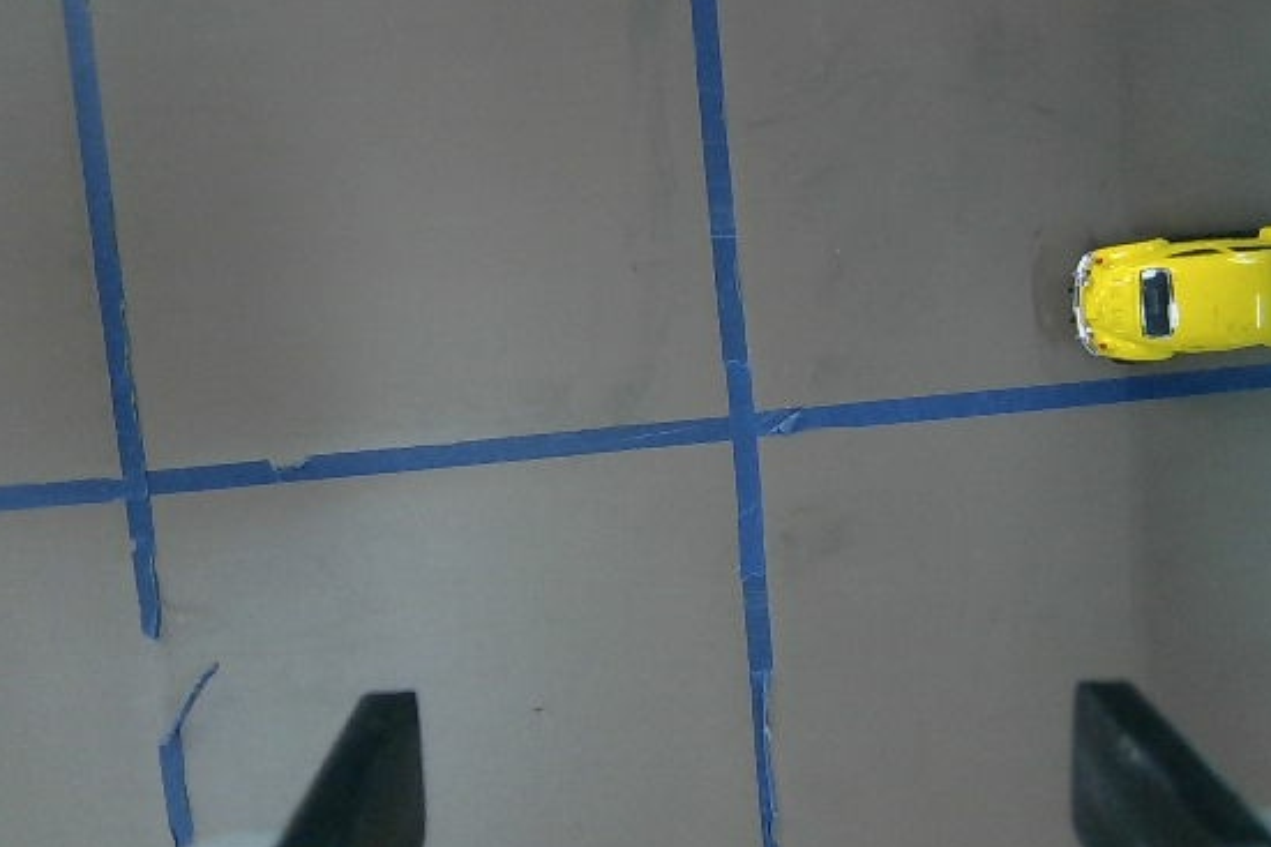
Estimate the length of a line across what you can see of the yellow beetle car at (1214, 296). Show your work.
True span ≈ 4.2 cm
Edge pixels: (1210, 239), (1219, 349)
Span in the image = √((1219 - 1210)² + (349 - 239)²) = 110 px
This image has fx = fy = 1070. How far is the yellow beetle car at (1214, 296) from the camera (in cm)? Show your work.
Depth = focal length · true span / span in the image = 1070 · 4.2 / 110 = 40.9 cm
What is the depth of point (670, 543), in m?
0.43
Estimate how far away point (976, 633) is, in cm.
43.9
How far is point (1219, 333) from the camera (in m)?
0.39
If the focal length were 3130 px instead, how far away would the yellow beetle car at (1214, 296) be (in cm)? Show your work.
Depth = focal length · true span / span in the image = 3130 · 4.2 / 110 = 119.5 cm
